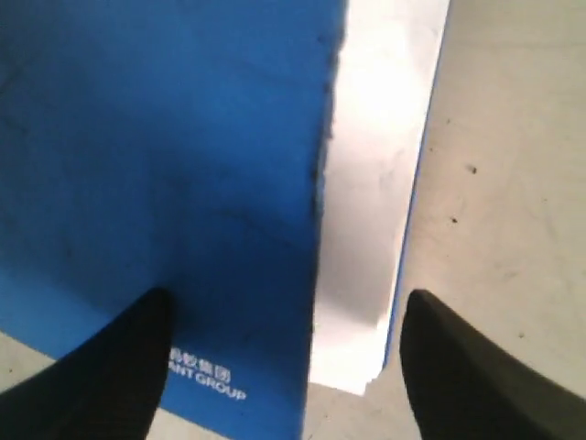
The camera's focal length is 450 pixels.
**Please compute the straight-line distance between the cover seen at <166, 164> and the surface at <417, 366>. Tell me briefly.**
About 7.3 centimeters.

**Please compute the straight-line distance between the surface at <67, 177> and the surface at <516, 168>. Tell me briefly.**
About 12.4 centimeters.

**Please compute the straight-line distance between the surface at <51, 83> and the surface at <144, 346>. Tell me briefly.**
About 7.0 centimeters.

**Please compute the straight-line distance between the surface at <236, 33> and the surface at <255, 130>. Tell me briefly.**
About 2.1 centimeters.

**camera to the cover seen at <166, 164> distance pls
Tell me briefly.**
Somewhere near 11.1 centimeters.

